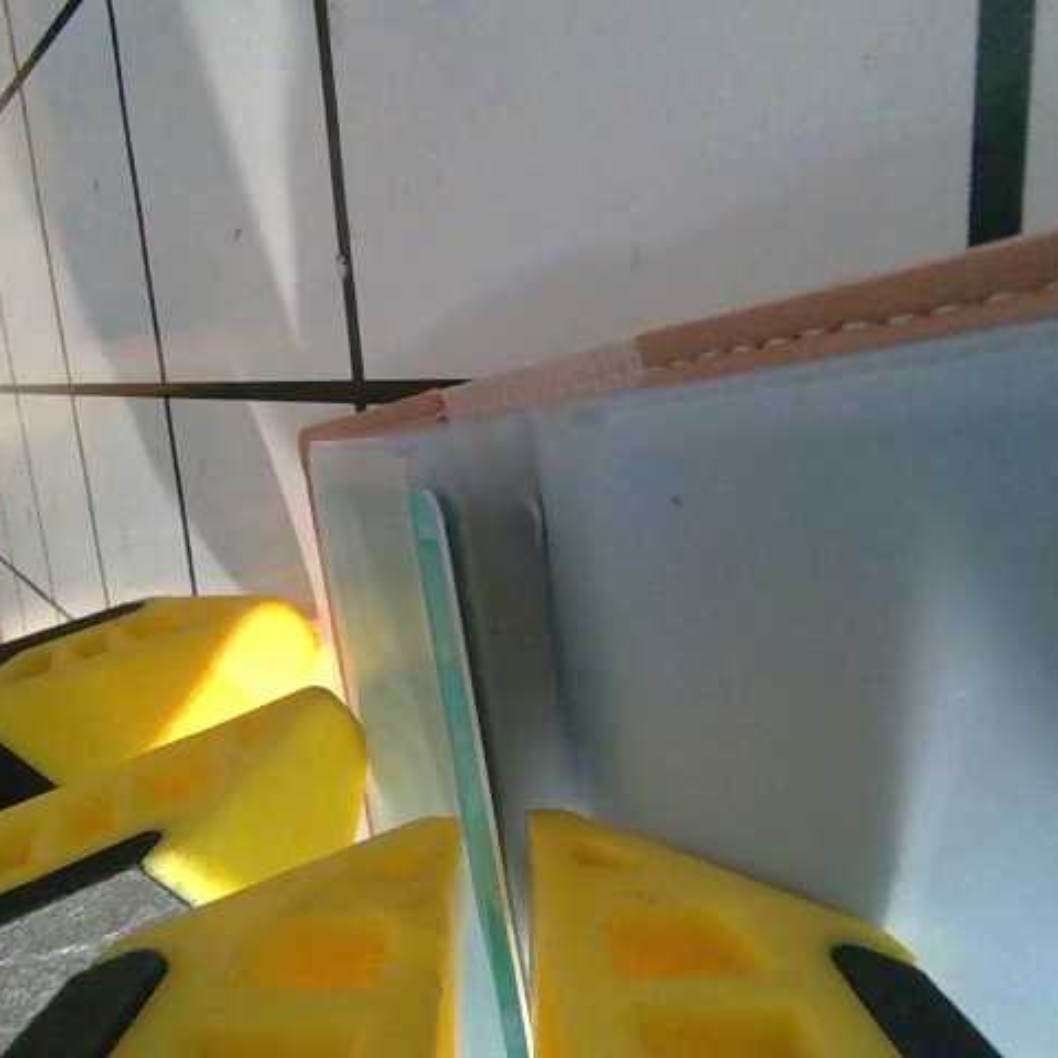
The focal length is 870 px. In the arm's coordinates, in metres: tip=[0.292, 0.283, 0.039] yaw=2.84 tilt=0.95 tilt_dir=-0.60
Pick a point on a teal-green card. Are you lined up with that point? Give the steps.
Teal-green card: pixel (455, 664)
Going straight down, the gripper lands at: (617, 802)
Gap right in the image: about -0.027 m
Gap up in the image: about 0.010 m
Image right, in the arm's axes = (cos(yaw), sin(yaw)) = (cos(2.84), sin(2.84)) = (-0.955, 0.297)
Image up, in the arm's axes = (-sin(yaw), cos(yaw)) = (-0.297, -0.955)
Move = gap right * image right + gap up * image up = -0.027 * (-0.955, 0.297) + 0.010 * (-0.297, -0.955) = (0.023, -0.018) m
New position = tip + move = (0.292, 0.283) + (0.023, -0.018) = (0.315, 0.265) m
Distance to move = sqrt(0.023^2 + (-0.018)^2) = 0.029 m
Lined up (within 0.02 m)? 0.029 >= 0.02, so no
